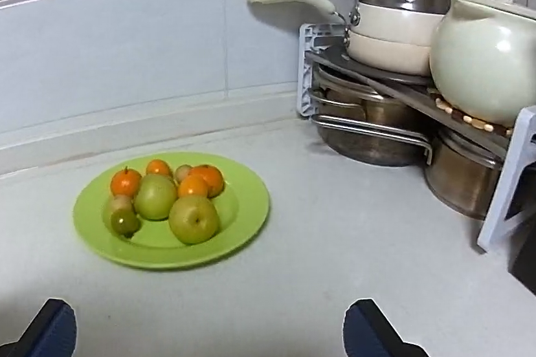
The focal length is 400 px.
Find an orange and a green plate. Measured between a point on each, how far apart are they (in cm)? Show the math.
Orange: at (126, 180), depth ≈ 45.5 cm
Green plate: at (241, 205), depth ≈ 44.6 cm
Difference across the image ≈ 13.5 cm
Depth difference = 45.5 - 44.6 = 0.9 cm
Total distance = √(difference across the image² + depth difference²) = √(13.5² + 0.9²) = 13.5 cm
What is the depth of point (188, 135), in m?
0.63
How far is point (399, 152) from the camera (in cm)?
51.2
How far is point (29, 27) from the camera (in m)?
0.48
